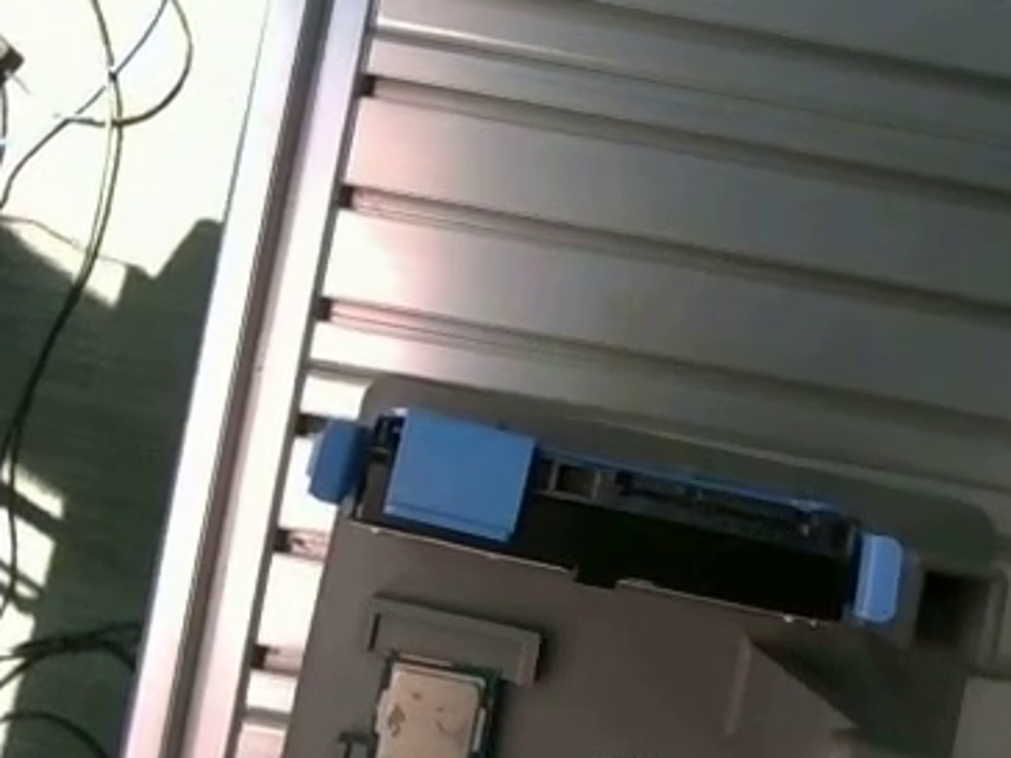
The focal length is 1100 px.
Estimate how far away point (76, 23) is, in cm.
122.2
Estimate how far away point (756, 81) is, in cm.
38.4
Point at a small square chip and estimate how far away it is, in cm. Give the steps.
Location: (434, 709)
Edges: (376, 710), (485, 728)
Size in the image = √((485 - 376)² + (728 - 710)²) = 110 px
Real size ≈ 3.5 cm
Distance = focal length × real size / size in the image = 1100 × 3.5 / 110 = 35.0 cm
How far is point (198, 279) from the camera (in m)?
1.214
